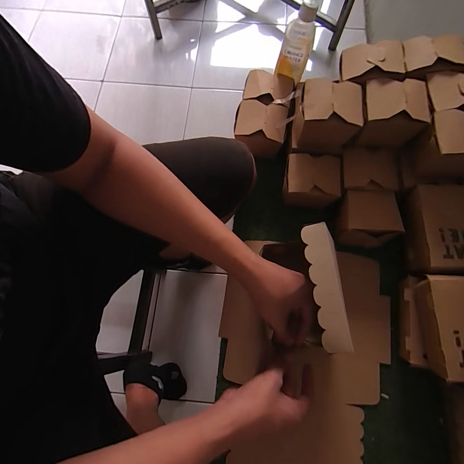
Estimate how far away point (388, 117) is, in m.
0.425
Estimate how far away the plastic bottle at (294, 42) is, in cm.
51.7
